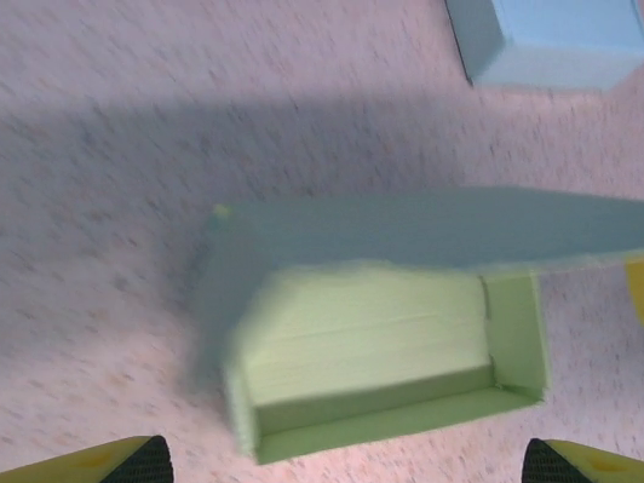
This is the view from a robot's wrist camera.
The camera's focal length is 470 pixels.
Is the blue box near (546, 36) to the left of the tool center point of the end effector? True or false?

false

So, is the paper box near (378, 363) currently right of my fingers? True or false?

true

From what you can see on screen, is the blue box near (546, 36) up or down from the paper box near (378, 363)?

up

